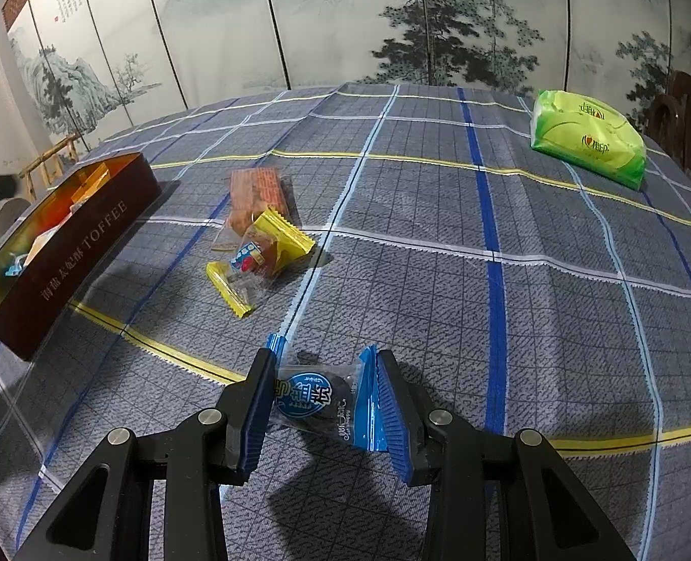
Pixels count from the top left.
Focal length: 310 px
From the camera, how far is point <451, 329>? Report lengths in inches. About 5.7 inches
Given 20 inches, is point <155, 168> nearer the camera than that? Yes
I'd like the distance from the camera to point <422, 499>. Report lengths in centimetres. About 9.5 centimetres
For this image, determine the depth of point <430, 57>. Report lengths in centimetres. About 75.7 centimetres
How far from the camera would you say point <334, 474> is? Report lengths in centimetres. About 10.6 centimetres
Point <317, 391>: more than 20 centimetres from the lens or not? No
